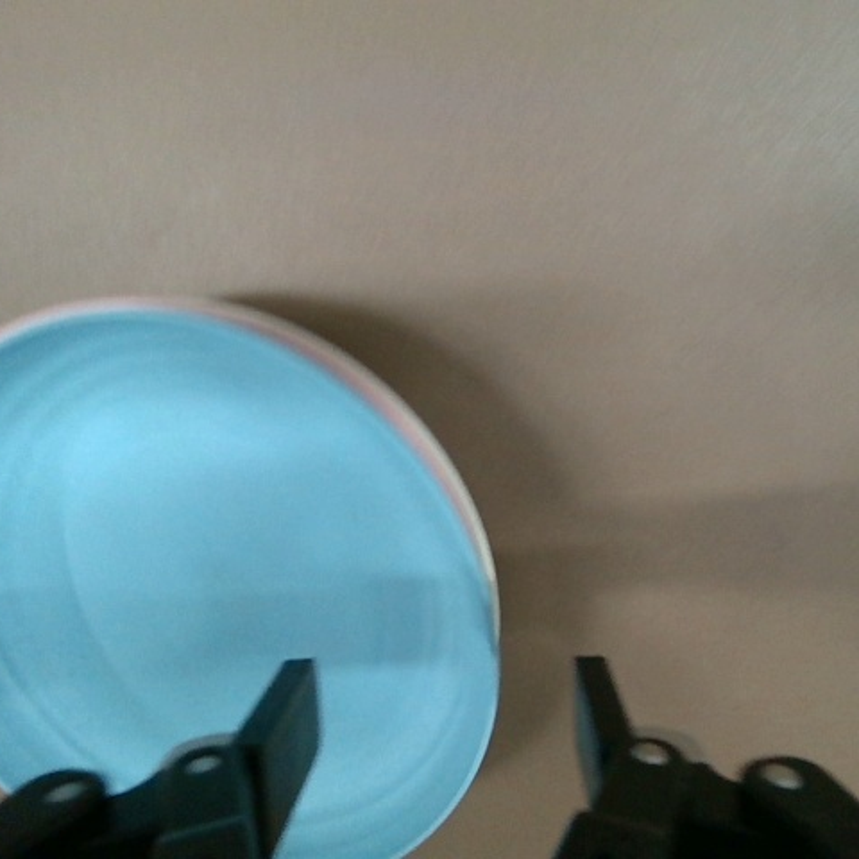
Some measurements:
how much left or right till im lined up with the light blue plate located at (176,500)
Close to 9.4 cm to the left.

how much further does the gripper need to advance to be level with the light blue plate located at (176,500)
About 7.1 cm.

